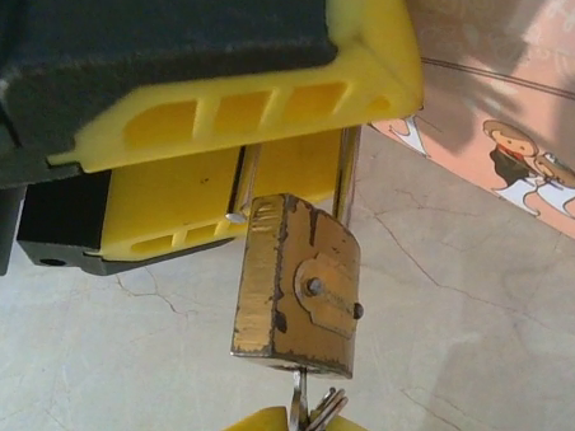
Question: depth of the brass padlock @ <298, 286>
Answer: 0.078 meters

Question: How far away does the surface at <518, 193> sit from the point where this was shot?
Answer: 0.134 meters

Question: I want to know how far the surface at <571, 240> is from the camera.
Answer: 0.133 meters

Question: Work out how far the surface at <83, 296> is from the camera's viewpoint.
Answer: 0.190 meters

Question: I'm checking: the surface at <490, 421> further than 0.073 meters from the camera? True or false?
Answer: true

